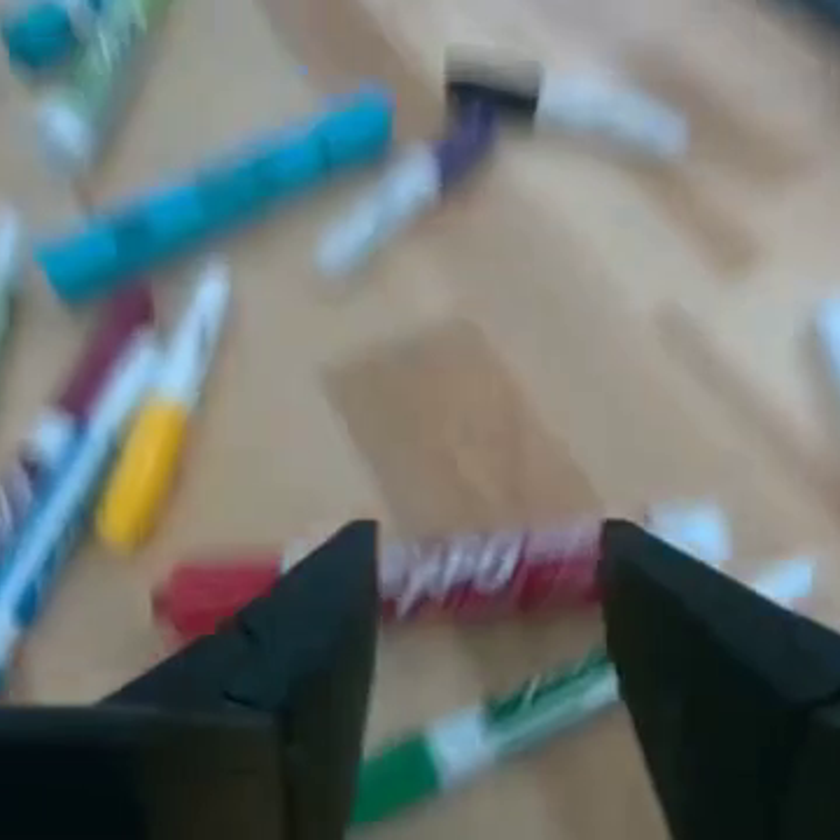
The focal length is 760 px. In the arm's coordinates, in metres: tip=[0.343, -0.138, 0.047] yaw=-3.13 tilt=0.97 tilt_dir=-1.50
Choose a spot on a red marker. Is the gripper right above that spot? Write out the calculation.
Red marker: pixel (444, 575)
Going straight down, the gripper lands at: (502, 685)
Error right in the image ≈ -0.011 m
Error up in the image ≈ 0.018 m
Image right, in the arm's axes = (cos(yaw), sin(yaw)) = (cos(-3.13), sin(-3.13)) = (-1.000, -0.012)
Image up, in the arm's axes = (-sin(yaw), cos(yaw)) = (0.012, -1.000)
Move = error right · image right + error up · image up = -0.011 · (-1.000, -0.012) + 0.018 · (0.012, -1.000) = (0.011, -0.018) m
Goal = tip + move = (0.343, -0.138) + (0.011, -0.018) = (0.354, -0.156) m
Length of the move = √(0.011² + (-0.018)²) = 0.021 m
Lined up (within 0.02 m)? 0.021 ≥ 0.02, so no
